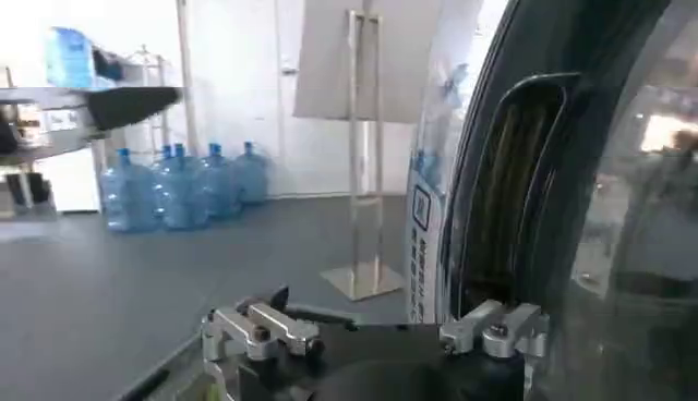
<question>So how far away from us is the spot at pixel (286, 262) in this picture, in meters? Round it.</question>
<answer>1.83m</answer>
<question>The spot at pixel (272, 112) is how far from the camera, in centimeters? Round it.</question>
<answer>320cm</answer>
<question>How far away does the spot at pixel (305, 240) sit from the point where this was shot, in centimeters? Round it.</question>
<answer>220cm</answer>
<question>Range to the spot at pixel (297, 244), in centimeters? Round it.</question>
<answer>209cm</answer>
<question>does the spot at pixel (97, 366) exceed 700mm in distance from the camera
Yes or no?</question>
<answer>yes</answer>
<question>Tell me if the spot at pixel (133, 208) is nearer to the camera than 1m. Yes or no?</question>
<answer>no</answer>
